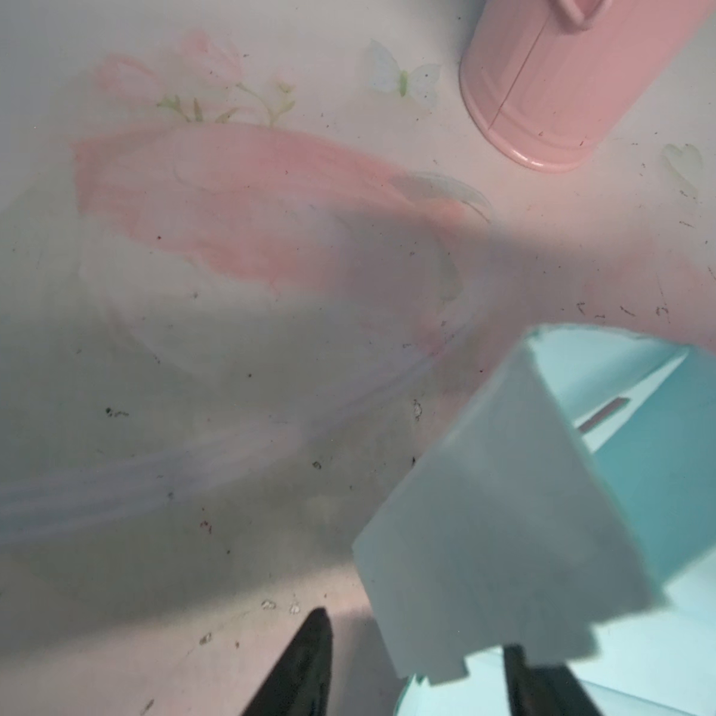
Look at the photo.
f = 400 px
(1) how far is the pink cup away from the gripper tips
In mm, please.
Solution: 219
